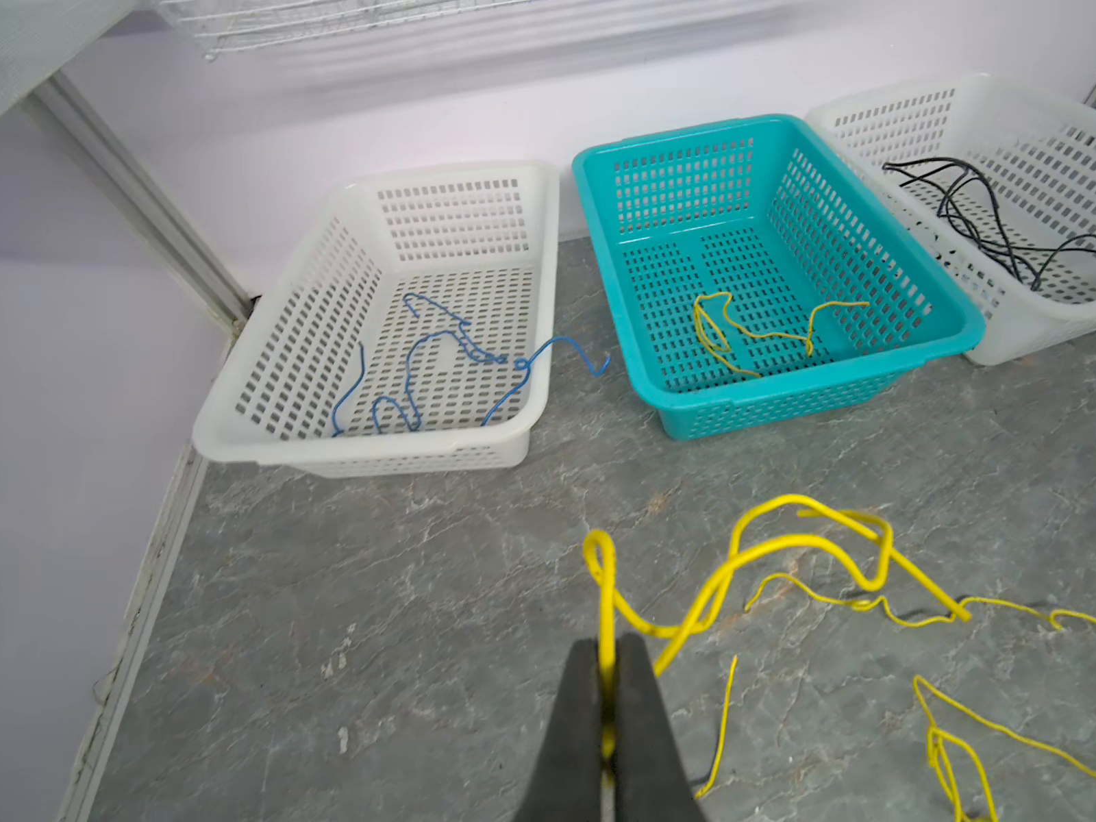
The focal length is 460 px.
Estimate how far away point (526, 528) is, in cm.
38.8
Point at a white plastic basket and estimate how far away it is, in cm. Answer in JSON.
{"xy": [1079, 175], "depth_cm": 48.6}
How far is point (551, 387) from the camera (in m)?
0.47
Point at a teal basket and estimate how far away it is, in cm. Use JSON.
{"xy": [733, 207], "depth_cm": 57.7}
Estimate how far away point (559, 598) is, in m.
0.35
